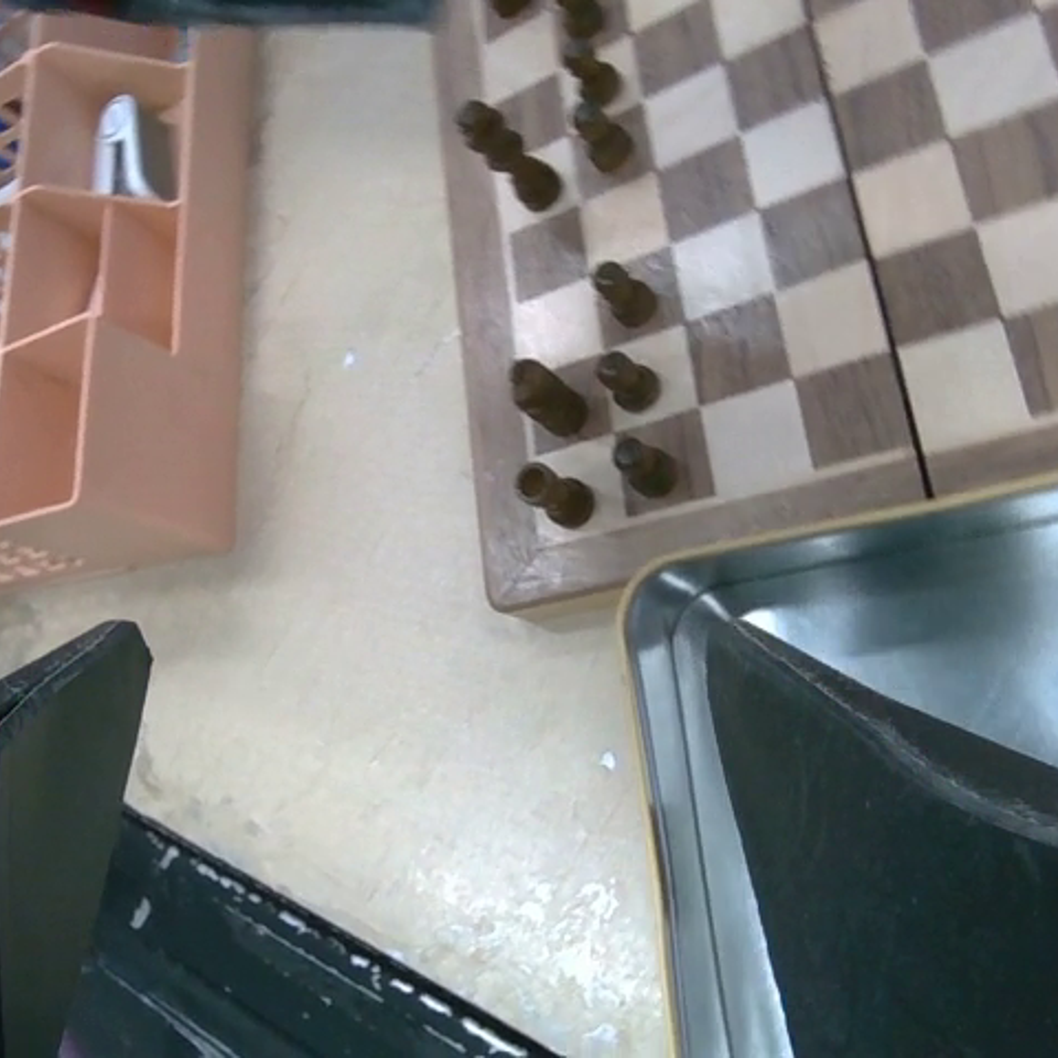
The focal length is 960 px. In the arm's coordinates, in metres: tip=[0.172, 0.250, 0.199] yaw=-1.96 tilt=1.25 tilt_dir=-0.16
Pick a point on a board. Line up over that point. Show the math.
Board: at (1037, 303)
Spot straight below the gripper: (767, 733)
Offset right in the image ~ 0.091 m
Offset up in the image ~ 0.110 m
Image right, in the arm's axes = (cos(yaw), sin(yaw)) = (cos(-1.96), sin(-1.96)) = (-0.379, -0.925)
Image up, in the arm's axes = (-sin(yaw), cos(yaw)) = (0.925, -0.379)
Move = offset right * image right + offset up * image up = 0.091 * (-0.379, -0.925) + 0.110 * (0.925, -0.379) = (0.067, -0.126) m
New position = tip + move = (0.172, 0.250) + (0.067, -0.126) = (0.239, 0.124) m
Length of the move = sqrt(0.067**2 + (-0.126)**2) = 0.143 m
Lined up to begin with (within 0.02 m)? 0.143 >= 0.02, so no
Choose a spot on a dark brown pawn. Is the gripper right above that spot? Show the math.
Dark brown pawn: at (556, 494)
Spot straight below the gripper: (767, 733)
Offset right in the image ~ -0.045 m
Offset up in the image ~ 0.072 m
Image right, in the arm's axes = (cos(yaw), sin(yaw)) = (cos(-1.96), sin(-1.96)) = (-0.379, -0.925)
Image up, in the arm's axes = (-sin(yaw), cos(yaw)) = (0.925, -0.379)
Move = offset right * image right + offset up * image up = -0.045 * (-0.379, -0.925) + 0.072 * (0.925, -0.379) = (0.084, 0.014) m
New position = tip + move = (0.172, 0.250) + (0.084, 0.014) = (0.256, 0.264) m
Length of the move = sqrt(0.084**2 + 0.014**2) = 0.085 m
Lined up (within 0.02 m)? 0.085 >= 0.02, so no
